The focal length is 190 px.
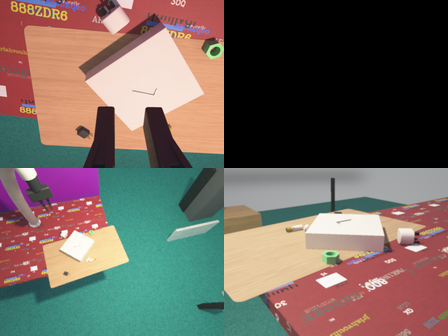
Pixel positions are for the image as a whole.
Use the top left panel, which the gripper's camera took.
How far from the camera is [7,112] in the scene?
498mm

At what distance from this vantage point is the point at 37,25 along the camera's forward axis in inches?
15.03

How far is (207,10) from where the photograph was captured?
370 mm

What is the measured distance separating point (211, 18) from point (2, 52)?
0.437 m

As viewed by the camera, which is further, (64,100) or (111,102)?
(64,100)

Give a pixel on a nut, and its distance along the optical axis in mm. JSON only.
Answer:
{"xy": [217, 51], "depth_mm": 406}

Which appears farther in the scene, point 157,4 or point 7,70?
point 7,70

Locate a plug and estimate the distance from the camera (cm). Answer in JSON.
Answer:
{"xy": [114, 18], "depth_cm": 34.2}

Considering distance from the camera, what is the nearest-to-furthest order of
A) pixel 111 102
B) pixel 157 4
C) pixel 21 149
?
pixel 157 4 → pixel 111 102 → pixel 21 149

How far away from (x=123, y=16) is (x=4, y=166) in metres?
2.346

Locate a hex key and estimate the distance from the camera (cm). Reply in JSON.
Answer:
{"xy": [146, 94], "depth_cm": 41.9}

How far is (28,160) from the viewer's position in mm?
2038

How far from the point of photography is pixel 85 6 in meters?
0.364

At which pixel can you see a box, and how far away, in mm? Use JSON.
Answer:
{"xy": [144, 75], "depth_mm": 398}

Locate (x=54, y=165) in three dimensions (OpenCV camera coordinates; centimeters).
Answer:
(-62.3, 89.0, 208.6)

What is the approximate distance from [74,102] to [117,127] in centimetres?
13.8

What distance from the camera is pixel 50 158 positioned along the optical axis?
2.024 meters

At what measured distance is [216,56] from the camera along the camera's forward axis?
15.82 inches

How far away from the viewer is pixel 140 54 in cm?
37.3

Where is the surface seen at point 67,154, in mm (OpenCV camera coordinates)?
(-456, 733, 1991)

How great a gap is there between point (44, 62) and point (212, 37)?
1.188ft
